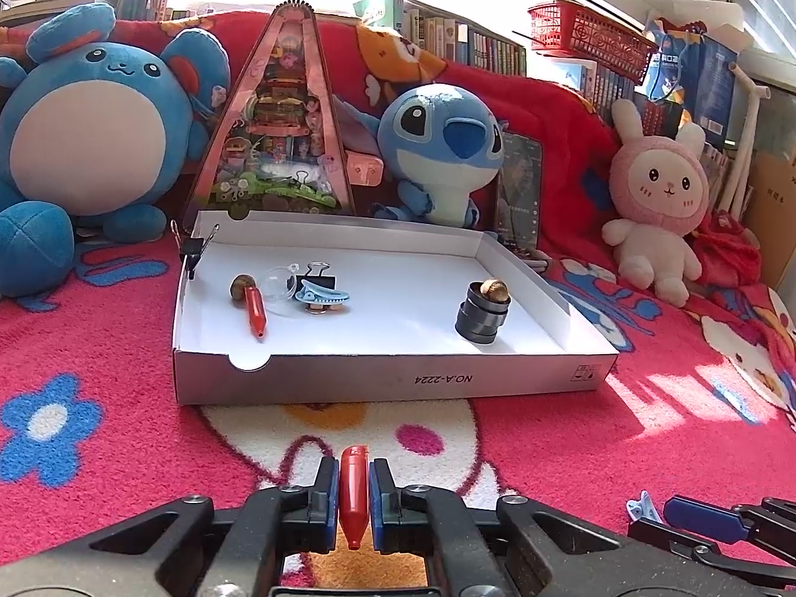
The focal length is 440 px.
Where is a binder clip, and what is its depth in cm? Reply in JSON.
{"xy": [191, 243], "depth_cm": 30.0}
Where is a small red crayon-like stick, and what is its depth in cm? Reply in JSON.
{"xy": [353, 503], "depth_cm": 12.5}
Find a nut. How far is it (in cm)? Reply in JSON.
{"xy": [243, 285], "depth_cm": 30.1}
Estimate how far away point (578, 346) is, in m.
0.327
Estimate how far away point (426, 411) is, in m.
0.251
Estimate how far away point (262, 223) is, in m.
0.392
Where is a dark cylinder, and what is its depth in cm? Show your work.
Position in the image: (481, 319)
Edge pixels: (460, 304), (501, 324)
Apparent size = sqrt((501 - 460)^2 + (324 - 304)^2) = 46 px
Physical size ≈ 3.4 cm
Distance from the camera = focal length * physical size / apparent size = 440 * 3.4 / 46 = 32.5 cm
